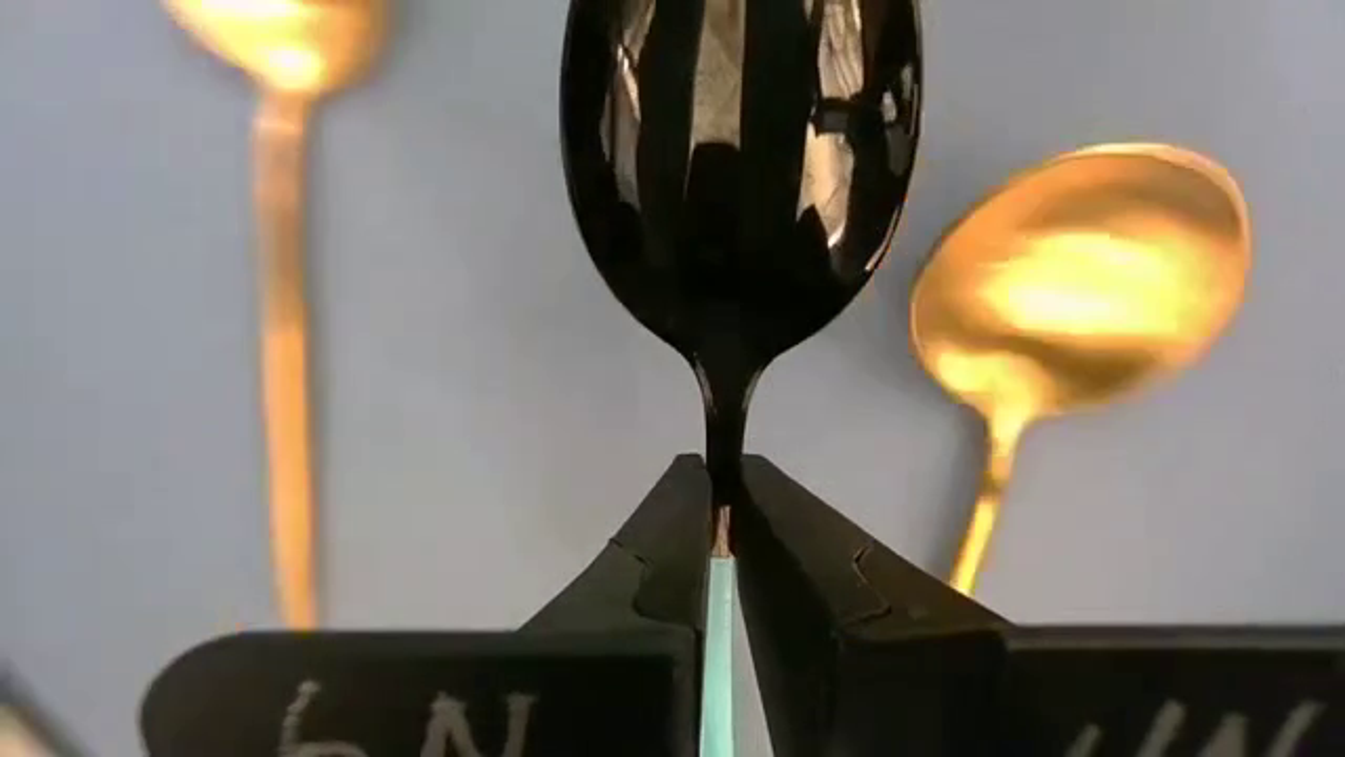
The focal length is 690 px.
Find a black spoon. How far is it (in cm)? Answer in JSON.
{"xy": [740, 171], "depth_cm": 8.7}
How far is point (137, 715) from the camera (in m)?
0.221
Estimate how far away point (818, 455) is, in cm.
14.6
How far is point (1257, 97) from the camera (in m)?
0.113
